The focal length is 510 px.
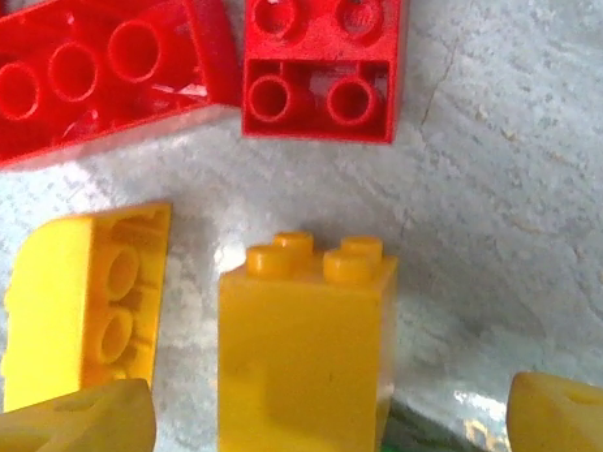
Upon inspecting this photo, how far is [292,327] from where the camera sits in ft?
0.311

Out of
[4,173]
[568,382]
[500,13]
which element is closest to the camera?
[568,382]

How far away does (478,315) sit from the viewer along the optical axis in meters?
0.117

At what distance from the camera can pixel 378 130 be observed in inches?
3.92

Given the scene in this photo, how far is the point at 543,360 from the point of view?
114mm

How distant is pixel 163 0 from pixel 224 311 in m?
0.071

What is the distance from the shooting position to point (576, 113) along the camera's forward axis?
0.105 meters

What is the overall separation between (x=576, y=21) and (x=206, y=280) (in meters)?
0.106

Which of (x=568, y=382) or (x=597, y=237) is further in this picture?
(x=597, y=237)

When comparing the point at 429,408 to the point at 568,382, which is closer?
the point at 568,382

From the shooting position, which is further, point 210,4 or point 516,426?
point 210,4

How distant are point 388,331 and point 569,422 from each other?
4.0 centimetres

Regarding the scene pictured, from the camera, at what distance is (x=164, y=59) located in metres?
0.106

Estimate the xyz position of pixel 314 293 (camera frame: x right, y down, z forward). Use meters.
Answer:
(0.002, 0.012, 0.093)

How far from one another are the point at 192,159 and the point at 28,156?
3.7 centimetres

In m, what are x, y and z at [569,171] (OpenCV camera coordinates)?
(0.058, -0.012, 0.107)

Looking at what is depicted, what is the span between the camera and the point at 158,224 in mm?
132

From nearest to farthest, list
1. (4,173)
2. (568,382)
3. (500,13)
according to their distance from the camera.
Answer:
1. (568,382)
2. (500,13)
3. (4,173)

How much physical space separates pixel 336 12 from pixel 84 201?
88 millimetres

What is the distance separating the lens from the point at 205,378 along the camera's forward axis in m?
0.139

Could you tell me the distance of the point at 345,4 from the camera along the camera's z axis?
96 mm

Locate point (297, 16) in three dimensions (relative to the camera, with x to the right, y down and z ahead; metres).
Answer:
(-0.001, -0.040, 0.097)
